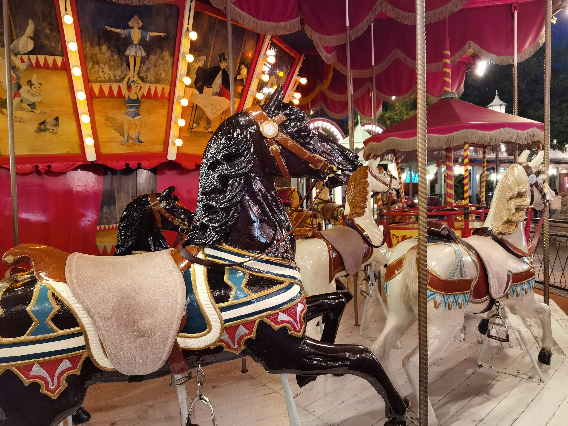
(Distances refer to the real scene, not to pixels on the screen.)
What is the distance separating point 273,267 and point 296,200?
595 cm

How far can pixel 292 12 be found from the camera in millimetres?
3742

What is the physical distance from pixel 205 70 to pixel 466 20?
14.5 ft

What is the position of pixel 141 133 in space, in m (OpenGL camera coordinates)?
(-1.84, 1.03, -4.34)

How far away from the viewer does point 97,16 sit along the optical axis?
371 centimetres

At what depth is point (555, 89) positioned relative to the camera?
15.0 m

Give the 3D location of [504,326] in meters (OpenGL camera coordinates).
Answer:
(1.85, -0.95, -2.82)

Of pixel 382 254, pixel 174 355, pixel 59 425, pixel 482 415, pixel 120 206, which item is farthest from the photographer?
pixel 120 206

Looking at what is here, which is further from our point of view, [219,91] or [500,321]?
[219,91]

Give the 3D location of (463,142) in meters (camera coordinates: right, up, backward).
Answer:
(2.26, 0.89, -4.23)

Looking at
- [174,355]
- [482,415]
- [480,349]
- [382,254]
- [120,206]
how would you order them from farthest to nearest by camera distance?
[120,206] > [382,254] > [480,349] > [482,415] > [174,355]

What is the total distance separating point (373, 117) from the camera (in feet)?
18.8

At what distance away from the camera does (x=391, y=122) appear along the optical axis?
16781 mm

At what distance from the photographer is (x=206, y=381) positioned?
292 centimetres

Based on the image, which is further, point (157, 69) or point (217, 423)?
point (157, 69)

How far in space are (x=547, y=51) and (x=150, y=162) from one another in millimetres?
4552

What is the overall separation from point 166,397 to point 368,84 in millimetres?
6912

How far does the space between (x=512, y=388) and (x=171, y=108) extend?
15.1 feet

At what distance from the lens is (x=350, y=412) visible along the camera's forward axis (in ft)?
7.75

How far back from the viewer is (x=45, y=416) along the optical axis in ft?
3.93

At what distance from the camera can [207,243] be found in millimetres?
1309

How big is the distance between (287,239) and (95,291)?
0.74m

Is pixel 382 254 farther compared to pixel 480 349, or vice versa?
pixel 382 254
